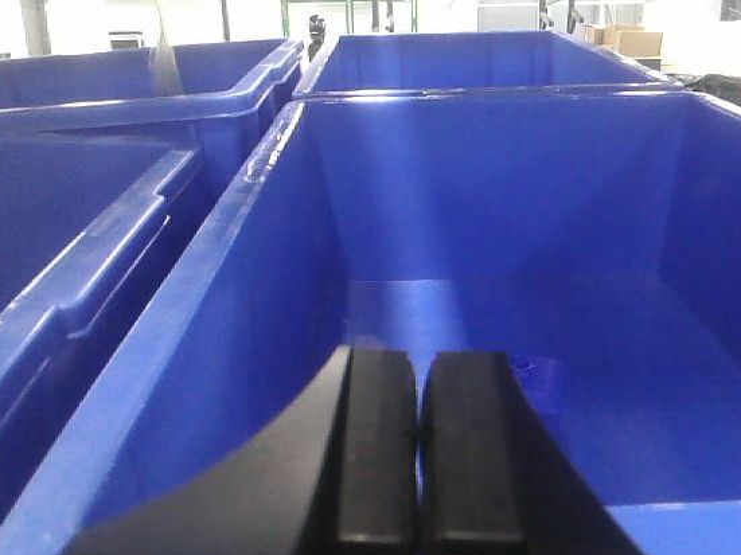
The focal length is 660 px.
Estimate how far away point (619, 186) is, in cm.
57.6
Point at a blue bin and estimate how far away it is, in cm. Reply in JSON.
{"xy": [394, 63], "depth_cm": 97.5}
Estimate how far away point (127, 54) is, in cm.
78.0
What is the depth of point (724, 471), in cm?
37.9
